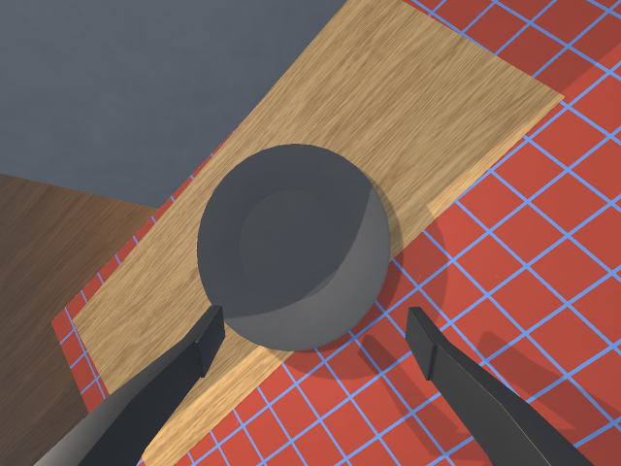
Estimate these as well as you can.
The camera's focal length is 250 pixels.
Prompt: Along the viewing direction, how far away is the spot at (49,200), in centimeters? Roughly is fine.
Response: 138

Prompt: From the camera, how far is the plate at (293,247), in centimeters? Roughly is fine.
Response: 27

Prompt: Please report the distance between the lens and the spot at (295,236). In centimeters, please. Roughly is fine.
Response: 27

Prompt: How much is the distance from the spot at (565,256) to the plate at (293,247), in centimeters? Roughly is fine.
Response: 24

